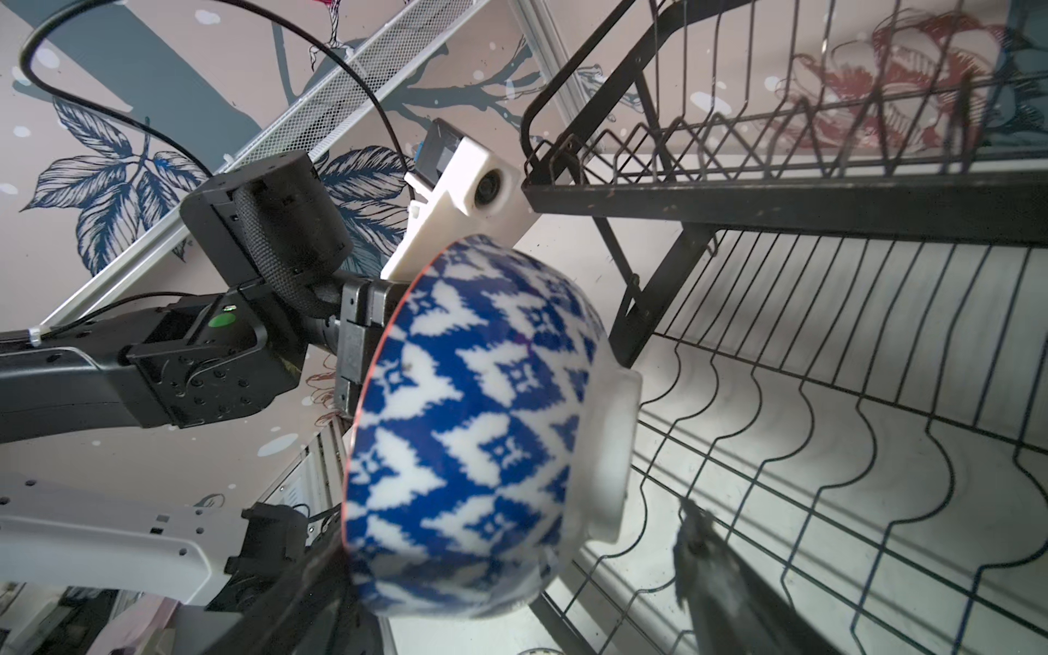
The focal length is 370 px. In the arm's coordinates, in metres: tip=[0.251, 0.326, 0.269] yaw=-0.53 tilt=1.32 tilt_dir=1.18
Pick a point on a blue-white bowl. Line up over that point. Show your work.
Blue-white bowl: at (464, 522)
Where the gripper would land: (517, 532)
Error right in the picture ≈ 0.000 m
Error up in the picture ≈ -0.004 m
Picture right, in the arm's axes = (cos(yaw), sin(yaw)) = (cos(-0.53), sin(-0.53)) = (0.863, -0.506)
Picture up, in the arm's axes = (-sin(yaw), cos(yaw)) = (0.506, 0.863)
Move = error right × picture right + error up × picture up = 0.000 × (0.863, -0.506) + (-0.004) × (0.506, 0.863) = (-0.002, -0.003) m
Goal = tip + move = (0.251, 0.326) + (-0.002, -0.003) = (0.249, 0.323) m
Length of the move = √((-0.002)² + (-0.003)²) = 0.004 m
Lined up to begin with (within 0.02 m)? 0.004 < 0.02, so yes
